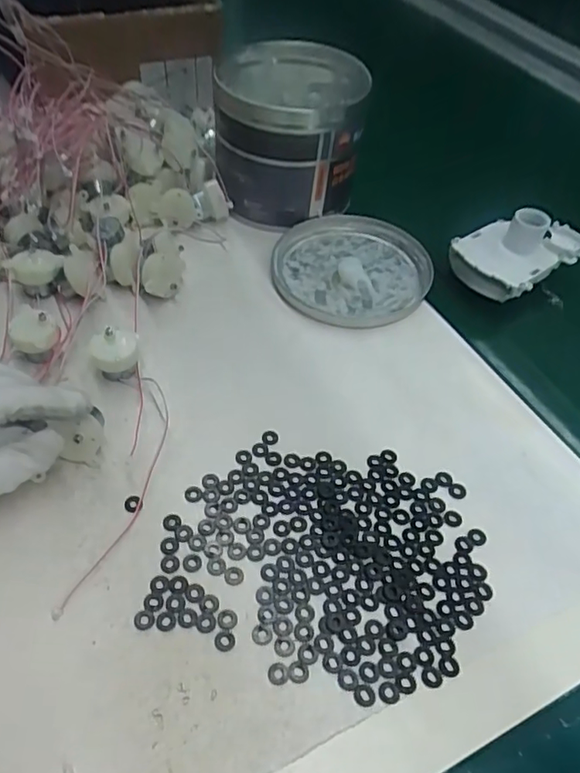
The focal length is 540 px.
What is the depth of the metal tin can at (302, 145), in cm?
48.8
